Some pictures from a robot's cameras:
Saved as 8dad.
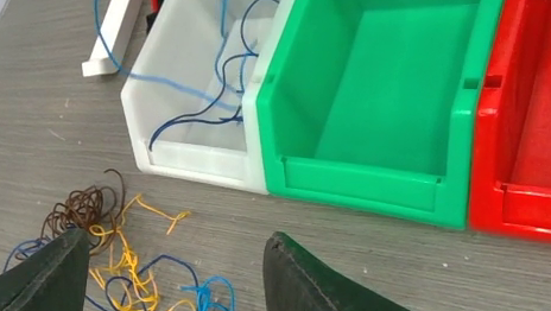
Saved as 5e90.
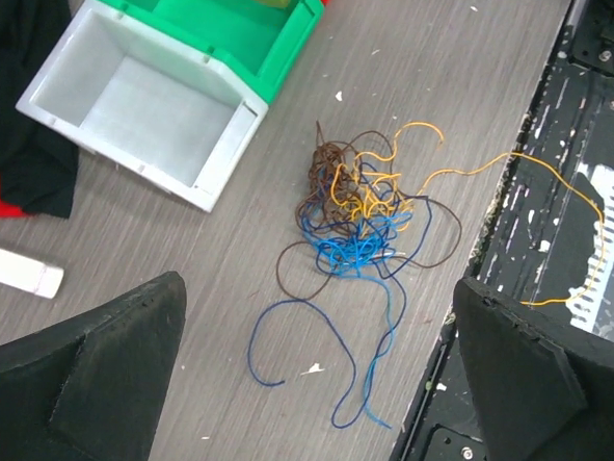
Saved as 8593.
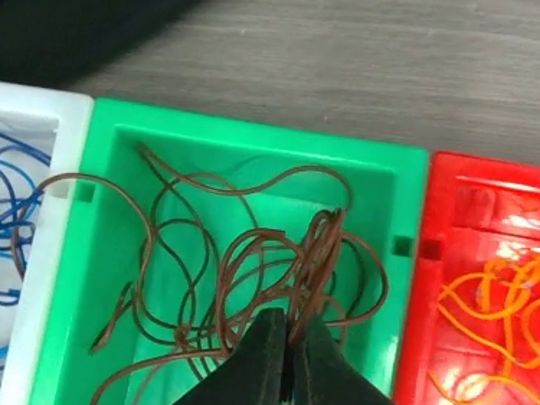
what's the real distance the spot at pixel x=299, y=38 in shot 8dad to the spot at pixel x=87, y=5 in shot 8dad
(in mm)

Approximately 383 millimetres.

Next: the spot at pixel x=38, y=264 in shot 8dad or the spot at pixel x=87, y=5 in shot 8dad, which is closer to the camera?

The spot at pixel x=38, y=264 in shot 8dad.

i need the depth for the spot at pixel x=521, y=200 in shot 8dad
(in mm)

Approximately 268 millimetres.

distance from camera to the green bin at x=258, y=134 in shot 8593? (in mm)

Approximately 220 millimetres.

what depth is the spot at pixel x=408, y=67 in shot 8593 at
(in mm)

Approximately 302 millimetres.

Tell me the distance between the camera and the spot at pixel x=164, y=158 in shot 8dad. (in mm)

Approximately 386 millimetres.

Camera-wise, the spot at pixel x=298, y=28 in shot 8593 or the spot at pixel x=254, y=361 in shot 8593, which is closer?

The spot at pixel x=254, y=361 in shot 8593.

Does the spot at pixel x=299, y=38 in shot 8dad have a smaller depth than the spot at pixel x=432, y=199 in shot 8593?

No.

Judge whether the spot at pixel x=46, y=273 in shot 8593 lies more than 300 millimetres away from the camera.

No.

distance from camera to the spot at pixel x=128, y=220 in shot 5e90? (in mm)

Approximately 459 millimetres.

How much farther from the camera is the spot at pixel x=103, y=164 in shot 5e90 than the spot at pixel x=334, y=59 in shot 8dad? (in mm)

83 millimetres.

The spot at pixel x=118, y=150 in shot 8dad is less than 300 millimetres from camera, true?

No.

